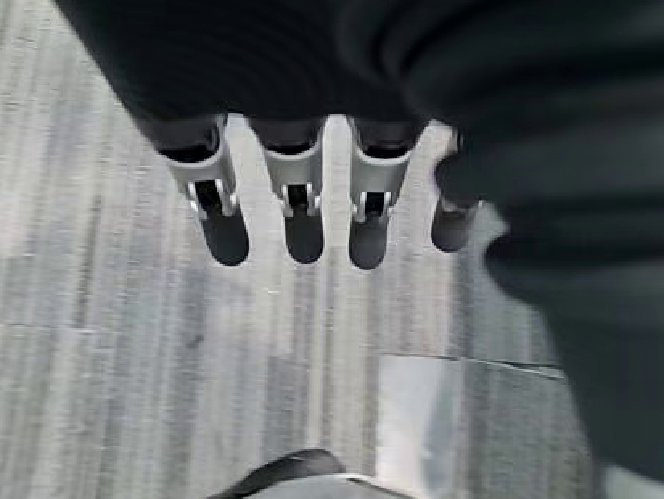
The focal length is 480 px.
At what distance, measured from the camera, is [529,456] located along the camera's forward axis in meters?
0.502

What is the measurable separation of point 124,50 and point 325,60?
3.0 cm

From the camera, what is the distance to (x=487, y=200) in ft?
0.220

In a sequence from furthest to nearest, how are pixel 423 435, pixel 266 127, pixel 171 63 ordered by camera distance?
pixel 423 435
pixel 266 127
pixel 171 63

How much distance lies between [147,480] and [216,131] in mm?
458

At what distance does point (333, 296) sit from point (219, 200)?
383 mm

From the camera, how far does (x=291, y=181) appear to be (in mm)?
155

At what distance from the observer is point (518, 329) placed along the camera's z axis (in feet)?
1.779

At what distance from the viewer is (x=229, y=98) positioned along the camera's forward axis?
84 millimetres

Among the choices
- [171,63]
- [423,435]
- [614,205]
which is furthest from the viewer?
[423,435]

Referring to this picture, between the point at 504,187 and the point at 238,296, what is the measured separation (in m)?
0.466

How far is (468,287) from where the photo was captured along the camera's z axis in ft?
1.799

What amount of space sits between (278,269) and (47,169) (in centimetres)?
26.8

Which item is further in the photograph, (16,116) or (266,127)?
(16,116)

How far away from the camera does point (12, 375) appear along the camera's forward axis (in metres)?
0.470

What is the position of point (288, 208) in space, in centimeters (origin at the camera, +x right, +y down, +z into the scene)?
(-1.5, -1.4, 16.9)

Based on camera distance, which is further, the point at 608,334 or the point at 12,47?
the point at 12,47

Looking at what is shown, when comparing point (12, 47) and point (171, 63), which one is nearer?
point (171, 63)

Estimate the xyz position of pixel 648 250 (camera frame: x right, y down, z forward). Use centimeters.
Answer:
(3.6, 0.0, 5.7)

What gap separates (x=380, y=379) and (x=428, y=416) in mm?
64

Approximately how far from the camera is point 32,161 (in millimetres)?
523

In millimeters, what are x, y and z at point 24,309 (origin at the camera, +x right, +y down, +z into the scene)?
(-313, 62, 486)

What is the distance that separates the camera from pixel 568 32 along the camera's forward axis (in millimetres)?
52
